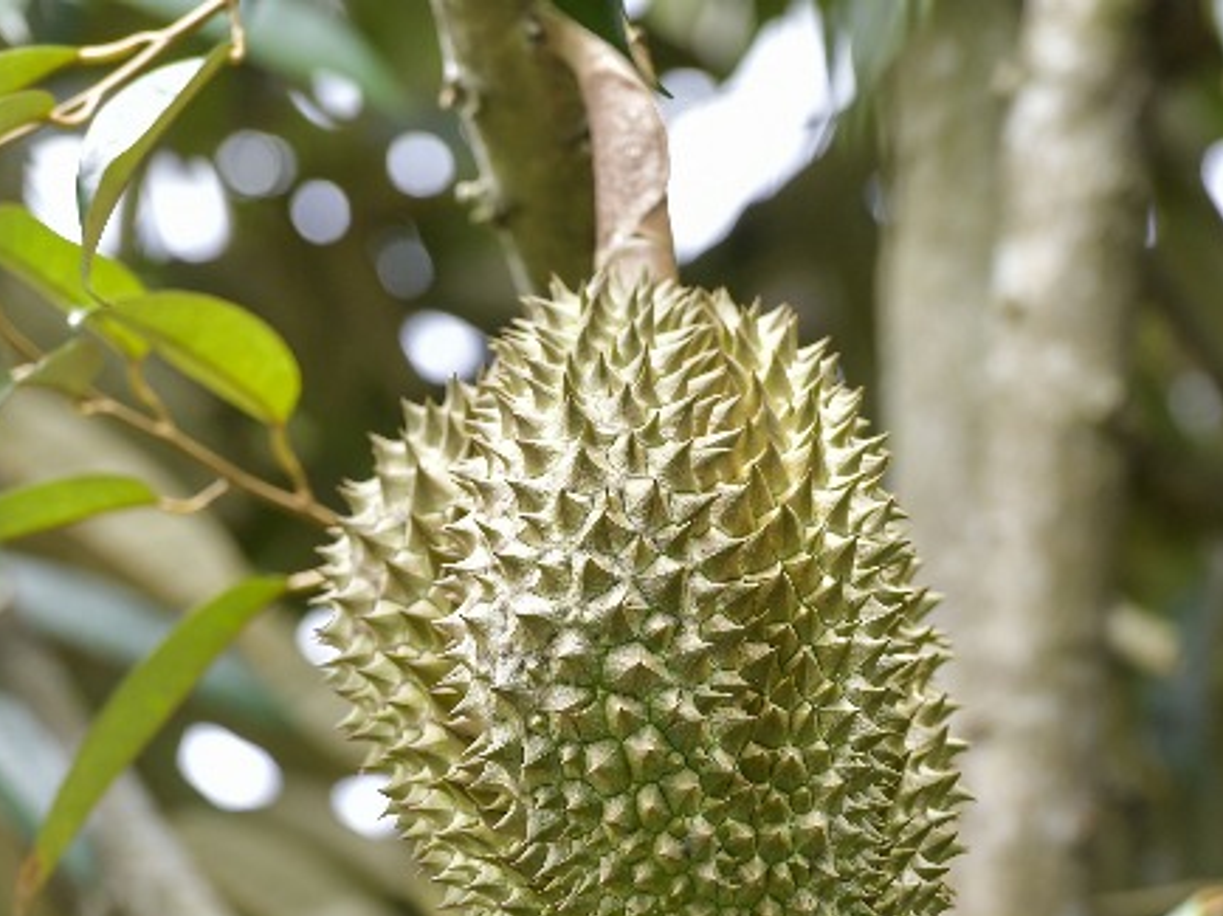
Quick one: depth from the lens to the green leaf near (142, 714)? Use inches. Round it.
43 in.
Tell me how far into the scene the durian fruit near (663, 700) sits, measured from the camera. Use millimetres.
948 mm.
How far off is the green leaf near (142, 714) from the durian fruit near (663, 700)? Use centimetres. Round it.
22 cm.
